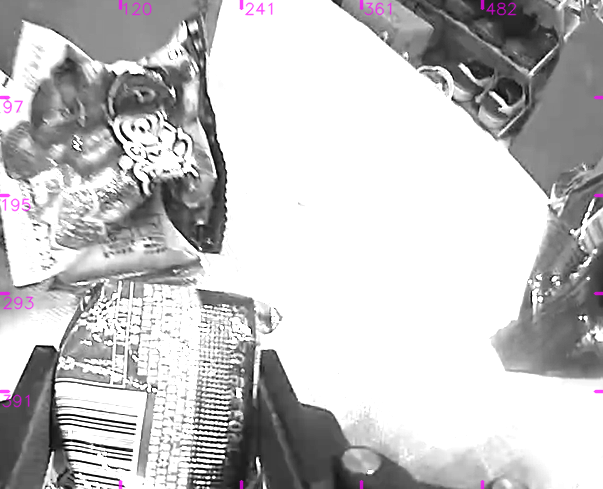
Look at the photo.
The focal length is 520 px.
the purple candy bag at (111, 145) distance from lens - 7.5 in
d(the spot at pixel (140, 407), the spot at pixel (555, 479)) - 11.2 in
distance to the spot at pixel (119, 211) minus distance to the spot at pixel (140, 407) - 3.6 in
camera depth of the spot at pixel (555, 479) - 10.7 in
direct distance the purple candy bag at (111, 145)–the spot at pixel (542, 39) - 83.1 in
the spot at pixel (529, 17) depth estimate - 73.7 in
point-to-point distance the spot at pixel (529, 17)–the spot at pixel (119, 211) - 85.9 in
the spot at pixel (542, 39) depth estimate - 72.0 in
